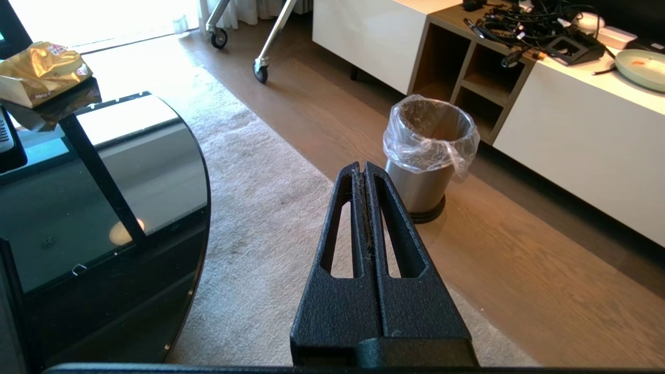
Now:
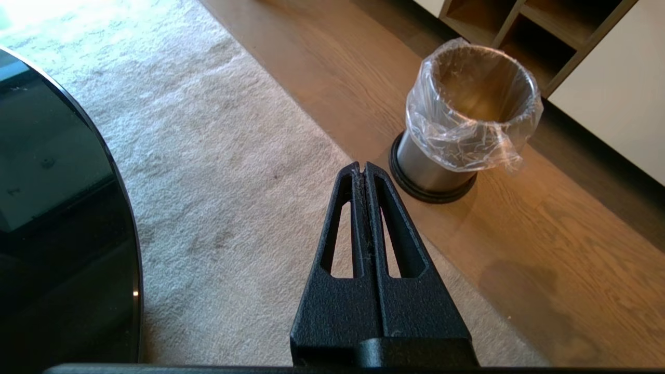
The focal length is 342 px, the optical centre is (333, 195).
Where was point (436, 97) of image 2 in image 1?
[402, 126]
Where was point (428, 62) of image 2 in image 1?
[396, 108]
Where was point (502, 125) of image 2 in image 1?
[450, 143]
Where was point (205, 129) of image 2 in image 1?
[226, 169]
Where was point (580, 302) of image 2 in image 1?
[540, 298]
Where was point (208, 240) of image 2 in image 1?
[225, 248]
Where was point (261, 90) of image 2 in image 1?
[271, 144]
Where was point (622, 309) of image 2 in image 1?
[576, 303]
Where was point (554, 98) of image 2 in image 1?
[497, 145]
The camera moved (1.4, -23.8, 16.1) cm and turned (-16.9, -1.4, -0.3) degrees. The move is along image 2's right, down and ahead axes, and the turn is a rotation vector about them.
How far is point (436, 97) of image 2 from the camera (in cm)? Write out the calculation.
Match in image 1: (402, 126)
Lens distortion: small
Corrected for the turn = (402, 126) rotated by (16.9, 1.4, 0.3) degrees = (420, 10)
Parallax in y = 10 - 97 = -87 px
Pixels from centre = 10 - 195 = -185 px
Depth = (focal length * move down - pixels from centre * move ahead) / parallax = (342 * (-23.8) - (-185) * 16.1) / (-87) = (-8139.6 - (-2978.5)) / (-87) = -5161.1 / (-87) = 59.3 cm
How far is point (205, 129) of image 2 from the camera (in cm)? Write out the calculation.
Match in image 1: (226, 169)
Lens distortion: small
Corrected for the turn = (226, 169) rotated by (16.9, 1.4, 0.3) degrees = (228, 62)
Parallax in y = 62 - 129 = -67 px
Pixels from centre = 62 - 195 = -133 px
Depth = (focal length * move down - pixels from centre * move ahead) / parallax = (342 * (-23.8) - (-133) * 16.1) / (-67) = (-8139.6 - (-2141.3)) / (-67) = -5998.3 / (-67) = 89.5 cm
